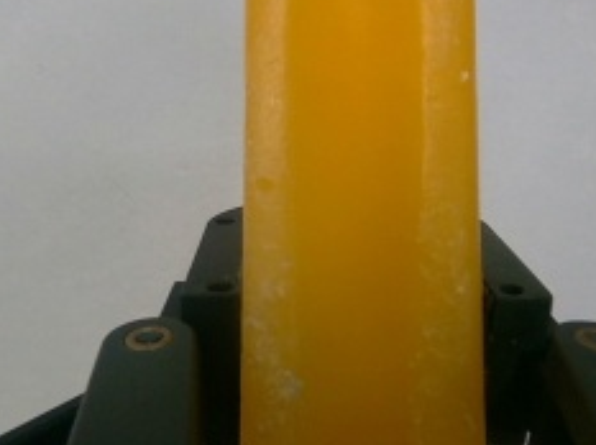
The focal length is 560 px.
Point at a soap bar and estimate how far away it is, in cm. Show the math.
Location: (361, 438)
Edges: (244, 265), (479, 265)
Span in pixels = 479 - 244 = 235 px
Actual span ≈ 3.3 cm
Distance from the camera = focal length * actual span / span in pixels = 560 * 3.3 / 235 = 7.9 cm
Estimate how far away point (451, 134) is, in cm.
7.8
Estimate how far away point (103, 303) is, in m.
0.166
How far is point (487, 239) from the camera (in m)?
0.100
